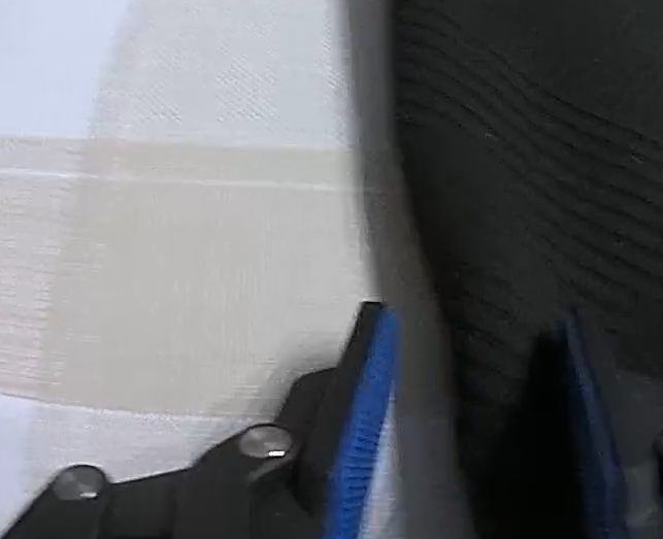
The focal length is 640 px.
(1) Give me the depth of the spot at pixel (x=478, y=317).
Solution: I'd estimate 13.1 cm.
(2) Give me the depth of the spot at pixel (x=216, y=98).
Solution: I'd estimate 18.1 cm.
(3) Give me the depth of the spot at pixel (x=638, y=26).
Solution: I'd estimate 18.2 cm.
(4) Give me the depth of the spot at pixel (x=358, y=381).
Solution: I'd estimate 10.2 cm.
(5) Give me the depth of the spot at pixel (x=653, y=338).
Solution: I'd estimate 13.3 cm.
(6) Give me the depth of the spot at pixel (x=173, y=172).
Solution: I'd estimate 16.6 cm.
